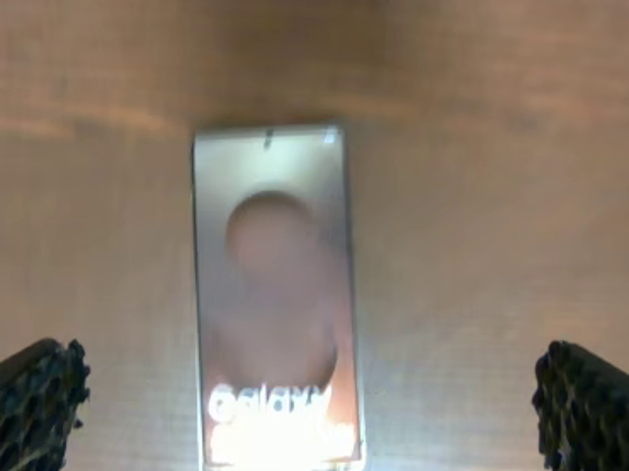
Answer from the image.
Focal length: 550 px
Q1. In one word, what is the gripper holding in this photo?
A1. Nothing

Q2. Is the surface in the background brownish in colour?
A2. Yes, it's brownish.

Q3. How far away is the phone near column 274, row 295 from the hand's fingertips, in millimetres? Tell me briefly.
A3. roughly 173 mm

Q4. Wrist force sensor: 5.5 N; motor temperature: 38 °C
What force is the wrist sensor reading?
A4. The wrist force sensor reads 5.5 N.

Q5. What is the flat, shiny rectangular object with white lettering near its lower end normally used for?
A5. Making calls and running apps

